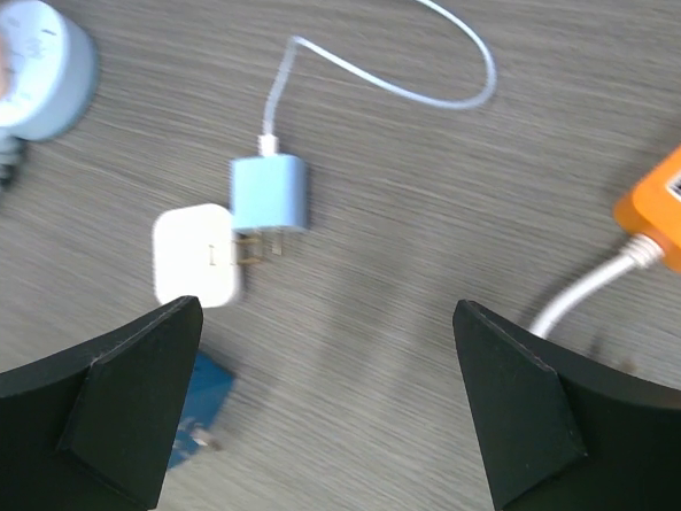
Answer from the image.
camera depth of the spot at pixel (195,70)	315 mm
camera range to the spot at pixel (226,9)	312 mm
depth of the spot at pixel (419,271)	255 mm
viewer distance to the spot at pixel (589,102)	237 mm
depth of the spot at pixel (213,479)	280 mm
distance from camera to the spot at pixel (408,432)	248 mm
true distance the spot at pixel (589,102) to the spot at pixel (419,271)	126 mm
